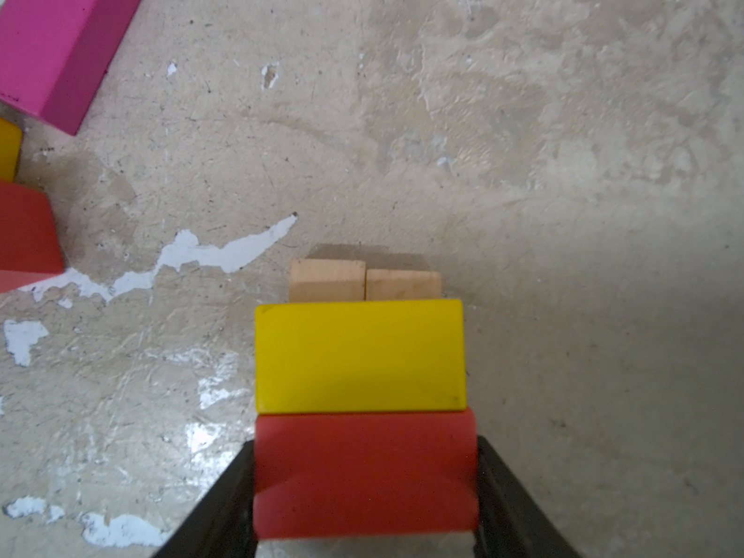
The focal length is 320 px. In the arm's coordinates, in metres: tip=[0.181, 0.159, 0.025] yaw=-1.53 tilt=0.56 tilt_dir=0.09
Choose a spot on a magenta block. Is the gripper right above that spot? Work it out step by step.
Magenta block: at (52, 41)
Where the gripper would land: (355, 460)
Error right in the picture ≈ -0.104 m
Error up in the picture ≈ 0.127 m
Picture right, in the arm's axes = (cos(yaw), sin(yaw)) = (cos(-1.53), sin(-1.53)) = (0.041, -0.999)
Picture up, in the arm's axes = (-sin(yaw), cos(yaw)) = (0.999, 0.041)
Move = error right × picture right + error up × picture up = -0.104 × (0.041, -0.999) + 0.127 × (0.999, 0.041) = (0.123, 0.109) m
Target = tip + move = (0.181, 0.159) + (0.123, 0.109) = (0.304, 0.268) m
Length of the move = √(0.123² + 0.109²) = 0.164 m
Lined up (within 0.02 m)? 0.164 ≥ 0.02, so no
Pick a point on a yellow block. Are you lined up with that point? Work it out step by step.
Yellow block: at (367, 356)
Where the gripper would land: (355, 460)
Error right in the picture ≈ 0.003 m
Error up in the picture ≈ 0.030 m
Picture right, in the arm's axes = (cos(yaw), sin(yaw)) = (cos(-1.53), sin(-1.53)) = (0.041, -0.999)
Picture up, in the arm's axes = (-sin(yaw), cos(yaw)) = (0.999, 0.041)
Move = error right × picture right + error up × picture up = 0.003 × (0.041, -0.999) + 0.030 × (0.999, 0.041) = (0.030, -0.002) m
Target = tip + move = (0.181, 0.159) + (0.030, -0.002) = (0.211, 0.157) m
Length of the move = √(0.030² + (-0.002)²) = 0.030 m
Lined up (within 0.02 m)? 0.030 ≥ 0.02, so no
